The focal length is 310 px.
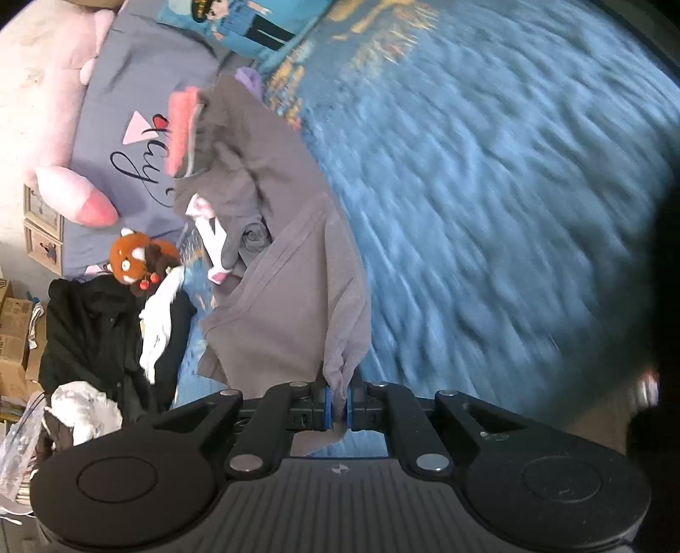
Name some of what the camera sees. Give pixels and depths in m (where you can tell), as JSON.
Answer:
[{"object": "grey pillow", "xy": [122, 98], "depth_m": 0.522}, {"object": "black garment", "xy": [89, 332], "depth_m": 0.808}, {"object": "shirt", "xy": [288, 298]}, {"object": "red panda plush", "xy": [131, 260]}]

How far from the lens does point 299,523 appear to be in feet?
0.13

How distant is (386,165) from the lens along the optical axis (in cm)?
23.1

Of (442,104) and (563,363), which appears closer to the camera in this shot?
(563,363)

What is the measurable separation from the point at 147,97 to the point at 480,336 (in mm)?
827

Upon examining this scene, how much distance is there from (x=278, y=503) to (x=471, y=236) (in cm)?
16.2

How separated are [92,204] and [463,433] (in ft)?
3.01

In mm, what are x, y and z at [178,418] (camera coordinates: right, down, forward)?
(-43, 32, 71)

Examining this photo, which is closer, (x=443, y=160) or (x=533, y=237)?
(x=533, y=237)

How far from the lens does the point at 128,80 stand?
0.49 meters

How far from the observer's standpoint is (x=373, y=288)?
218 millimetres

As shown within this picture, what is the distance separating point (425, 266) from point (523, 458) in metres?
0.15

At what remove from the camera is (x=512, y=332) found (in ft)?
0.45

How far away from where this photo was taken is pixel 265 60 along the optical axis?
1.479ft

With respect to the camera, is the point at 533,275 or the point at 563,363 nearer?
the point at 563,363

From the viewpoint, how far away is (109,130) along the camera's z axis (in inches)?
22.53

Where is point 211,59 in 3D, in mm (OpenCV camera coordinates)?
(-287, -525, 512)

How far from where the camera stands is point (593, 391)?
0.10 metres
